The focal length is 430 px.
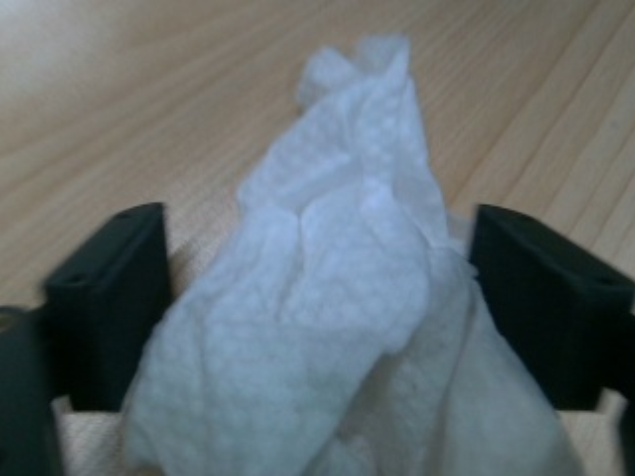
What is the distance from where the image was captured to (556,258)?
2.89 inches

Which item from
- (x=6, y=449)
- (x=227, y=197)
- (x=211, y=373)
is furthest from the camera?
(x=227, y=197)

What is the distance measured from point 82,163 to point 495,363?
11.2 centimetres

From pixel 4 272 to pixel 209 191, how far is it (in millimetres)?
55

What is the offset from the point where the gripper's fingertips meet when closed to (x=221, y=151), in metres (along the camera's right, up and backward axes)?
(-0.030, 0.031, -0.007)

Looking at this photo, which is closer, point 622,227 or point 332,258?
point 332,258

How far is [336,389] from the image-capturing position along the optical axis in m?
0.077

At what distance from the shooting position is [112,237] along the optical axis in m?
0.075

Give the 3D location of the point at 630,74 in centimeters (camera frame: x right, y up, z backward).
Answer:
(10.1, 5.3, -14.5)

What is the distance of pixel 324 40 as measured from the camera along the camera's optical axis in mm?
137

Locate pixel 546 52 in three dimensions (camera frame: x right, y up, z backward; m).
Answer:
(0.075, 0.061, -0.145)

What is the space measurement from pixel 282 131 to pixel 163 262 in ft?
0.167

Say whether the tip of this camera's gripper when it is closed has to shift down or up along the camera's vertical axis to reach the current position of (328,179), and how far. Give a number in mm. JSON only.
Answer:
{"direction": "up", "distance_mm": 20}

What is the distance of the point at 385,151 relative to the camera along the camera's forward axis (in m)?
0.101

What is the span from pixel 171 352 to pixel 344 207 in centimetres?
4.6

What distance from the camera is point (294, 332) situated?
0.261 feet

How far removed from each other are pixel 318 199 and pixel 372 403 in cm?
4.4

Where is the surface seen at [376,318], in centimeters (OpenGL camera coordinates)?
(1.1, -1.5, -7.9)

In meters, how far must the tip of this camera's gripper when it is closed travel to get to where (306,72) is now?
0.060

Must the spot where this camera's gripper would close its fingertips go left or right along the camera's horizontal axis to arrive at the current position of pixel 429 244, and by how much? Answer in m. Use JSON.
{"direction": "right", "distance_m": 0.021}

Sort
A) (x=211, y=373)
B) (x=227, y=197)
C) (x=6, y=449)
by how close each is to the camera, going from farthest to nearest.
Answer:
1. (x=227, y=197)
2. (x=211, y=373)
3. (x=6, y=449)

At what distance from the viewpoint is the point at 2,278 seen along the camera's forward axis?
0.101 meters

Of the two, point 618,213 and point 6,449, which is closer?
point 6,449

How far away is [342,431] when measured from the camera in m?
0.079

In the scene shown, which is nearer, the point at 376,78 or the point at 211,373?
the point at 211,373

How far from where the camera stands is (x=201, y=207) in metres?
0.113
